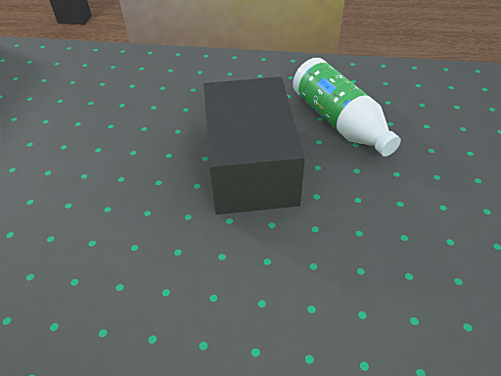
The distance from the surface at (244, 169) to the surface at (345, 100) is 192 mm.
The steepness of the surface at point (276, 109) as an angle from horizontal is 0°.
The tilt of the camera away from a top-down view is 42°.
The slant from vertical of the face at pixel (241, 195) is 0°.
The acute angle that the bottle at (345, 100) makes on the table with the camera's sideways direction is 61°.
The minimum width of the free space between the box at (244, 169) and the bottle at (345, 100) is 47 mm.
